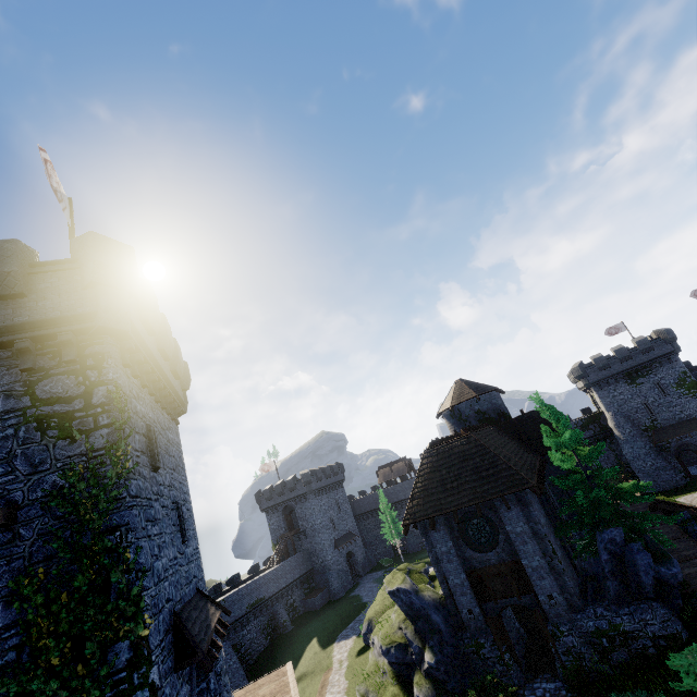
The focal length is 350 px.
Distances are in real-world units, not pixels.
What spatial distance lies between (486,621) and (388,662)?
6.01m

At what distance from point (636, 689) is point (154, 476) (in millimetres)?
19153

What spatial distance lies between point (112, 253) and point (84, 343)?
3.03m

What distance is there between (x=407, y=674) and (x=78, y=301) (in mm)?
22020

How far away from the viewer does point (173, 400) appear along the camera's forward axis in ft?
57.1

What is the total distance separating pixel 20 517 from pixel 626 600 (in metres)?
21.2

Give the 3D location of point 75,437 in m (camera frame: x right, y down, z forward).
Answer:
(-7.25, 2.36, 9.27)

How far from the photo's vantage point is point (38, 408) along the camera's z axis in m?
9.42

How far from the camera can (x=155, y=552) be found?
9.99m

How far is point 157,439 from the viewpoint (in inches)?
531

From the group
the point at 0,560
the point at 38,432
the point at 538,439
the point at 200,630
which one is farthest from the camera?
the point at 538,439

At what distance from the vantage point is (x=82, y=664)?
24.8 feet

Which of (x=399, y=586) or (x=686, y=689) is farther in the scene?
(x=399, y=586)

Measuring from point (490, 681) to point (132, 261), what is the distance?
2174 centimetres

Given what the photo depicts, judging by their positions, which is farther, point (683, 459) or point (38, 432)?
point (683, 459)

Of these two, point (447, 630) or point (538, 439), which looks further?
point (538, 439)

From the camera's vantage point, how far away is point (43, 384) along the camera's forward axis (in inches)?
382

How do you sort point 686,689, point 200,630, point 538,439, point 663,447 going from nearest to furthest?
1. point 200,630
2. point 686,689
3. point 538,439
4. point 663,447

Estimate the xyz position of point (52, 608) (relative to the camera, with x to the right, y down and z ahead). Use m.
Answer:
(-6.53, 5.74, 7.70)

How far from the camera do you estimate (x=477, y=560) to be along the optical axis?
17.4 m

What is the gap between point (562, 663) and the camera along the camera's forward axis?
14672 mm

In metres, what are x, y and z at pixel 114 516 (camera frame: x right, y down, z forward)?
(-5.90, 4.25, 8.80)

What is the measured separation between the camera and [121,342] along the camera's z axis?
1144 centimetres
